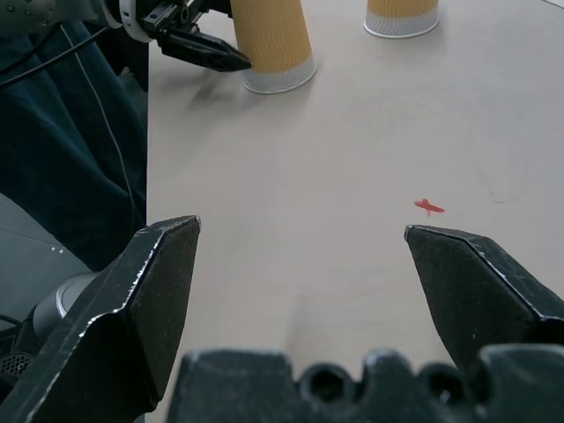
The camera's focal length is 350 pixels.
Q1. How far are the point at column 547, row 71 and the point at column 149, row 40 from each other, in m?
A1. Roughly 0.333 m.

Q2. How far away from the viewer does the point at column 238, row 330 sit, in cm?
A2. Roughly 17.7 cm.

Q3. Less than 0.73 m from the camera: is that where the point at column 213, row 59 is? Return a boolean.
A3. True

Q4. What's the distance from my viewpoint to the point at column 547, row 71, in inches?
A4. Roughly 10.4 in.

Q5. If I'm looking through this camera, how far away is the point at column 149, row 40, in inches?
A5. Roughly 12.5 in.

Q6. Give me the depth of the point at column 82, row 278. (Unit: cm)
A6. Roughly 41.0 cm.

